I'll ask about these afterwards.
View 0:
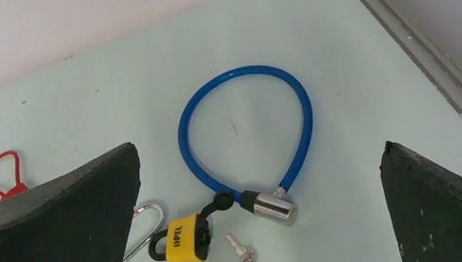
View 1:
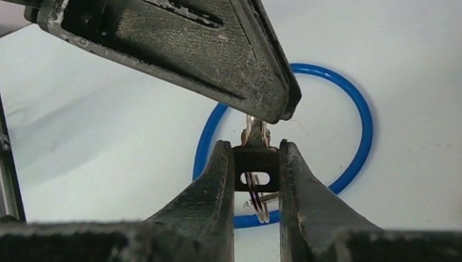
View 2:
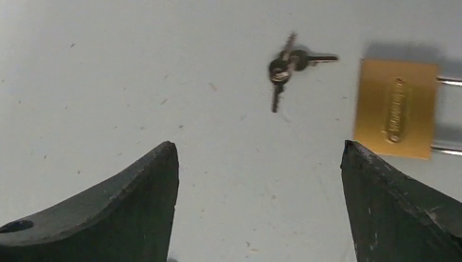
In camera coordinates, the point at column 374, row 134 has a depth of 0.234 m.
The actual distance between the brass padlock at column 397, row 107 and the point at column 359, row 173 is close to 0.127 m.
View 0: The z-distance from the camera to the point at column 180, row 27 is 0.711 m.
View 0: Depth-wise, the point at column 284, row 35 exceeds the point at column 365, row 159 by 0.168 m.
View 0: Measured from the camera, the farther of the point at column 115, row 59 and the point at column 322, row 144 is the point at column 115, row 59.
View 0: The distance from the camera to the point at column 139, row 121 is 0.596 m.
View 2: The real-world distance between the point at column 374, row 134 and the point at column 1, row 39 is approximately 0.297 m.
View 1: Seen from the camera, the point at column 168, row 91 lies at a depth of 0.518 m.
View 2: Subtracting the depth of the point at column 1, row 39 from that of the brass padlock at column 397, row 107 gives -0.108 m.
